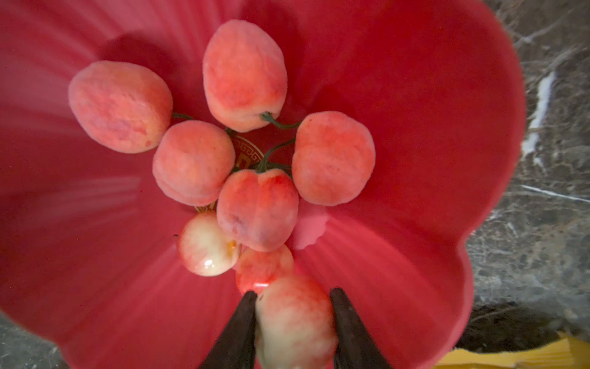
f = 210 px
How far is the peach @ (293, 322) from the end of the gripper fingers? 1.0 inches.
